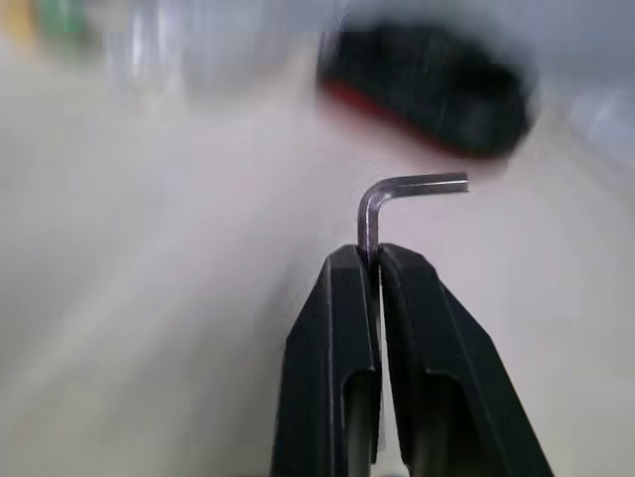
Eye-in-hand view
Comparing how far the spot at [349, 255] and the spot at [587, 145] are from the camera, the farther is the spot at [587, 145].
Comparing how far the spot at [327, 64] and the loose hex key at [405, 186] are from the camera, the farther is the spot at [327, 64].
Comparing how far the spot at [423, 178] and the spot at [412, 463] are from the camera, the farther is the spot at [423, 178].
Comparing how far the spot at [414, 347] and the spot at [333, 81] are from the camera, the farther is the spot at [333, 81].
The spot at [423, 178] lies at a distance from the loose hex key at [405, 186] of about 5 mm.
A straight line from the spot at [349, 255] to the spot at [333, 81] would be 320 mm long.
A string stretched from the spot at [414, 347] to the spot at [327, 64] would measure 361 mm.
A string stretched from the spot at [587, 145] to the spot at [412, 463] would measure 417 mm.
